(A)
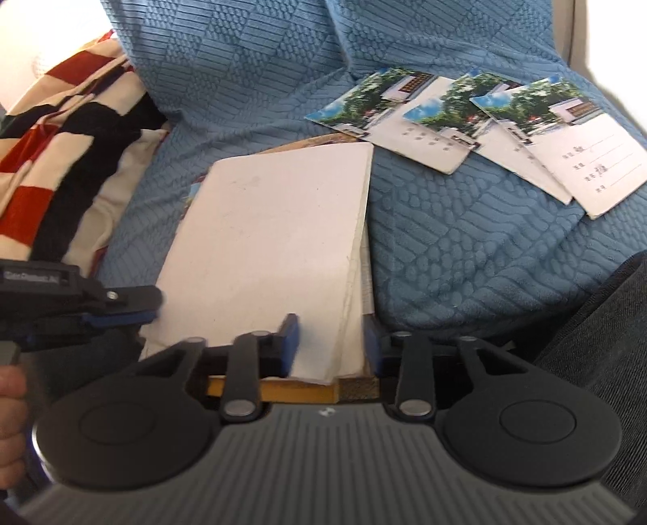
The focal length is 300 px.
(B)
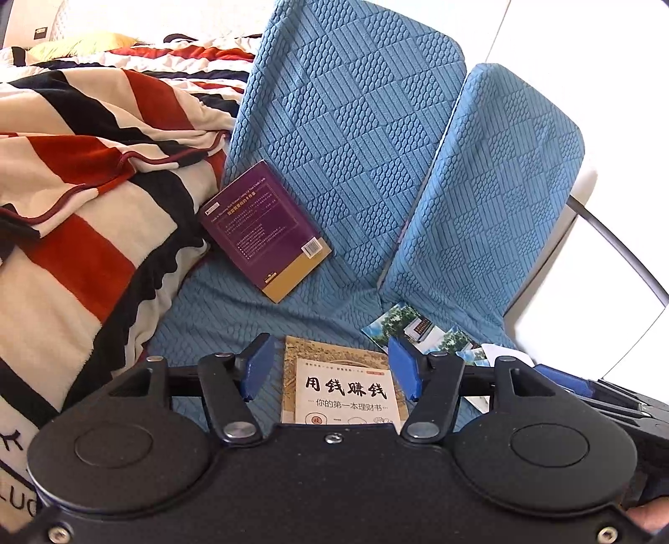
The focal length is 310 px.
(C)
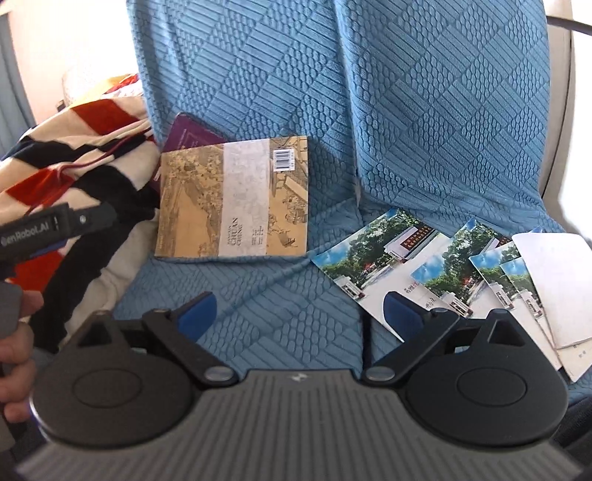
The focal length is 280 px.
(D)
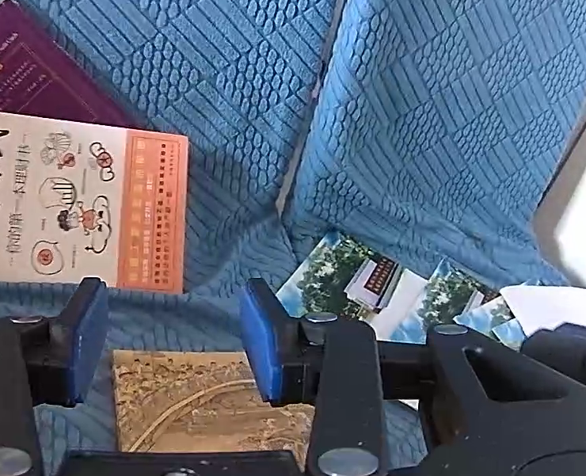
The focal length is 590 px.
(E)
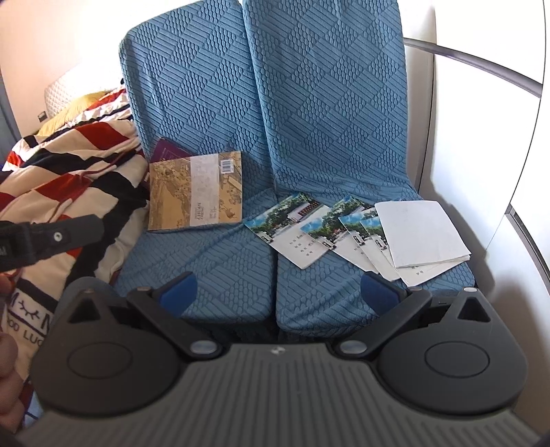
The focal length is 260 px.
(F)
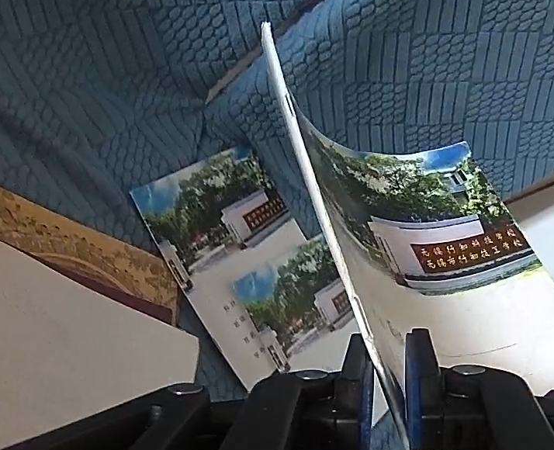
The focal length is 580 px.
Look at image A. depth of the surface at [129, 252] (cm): 31.3
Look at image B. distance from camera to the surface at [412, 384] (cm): 9.5
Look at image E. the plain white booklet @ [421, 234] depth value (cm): 48.2
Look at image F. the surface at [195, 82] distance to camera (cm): 56.6
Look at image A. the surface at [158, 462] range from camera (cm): 3.8
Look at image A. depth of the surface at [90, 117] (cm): 33.0
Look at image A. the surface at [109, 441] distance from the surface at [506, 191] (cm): 26.4
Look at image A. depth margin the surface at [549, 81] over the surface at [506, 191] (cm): 5.0
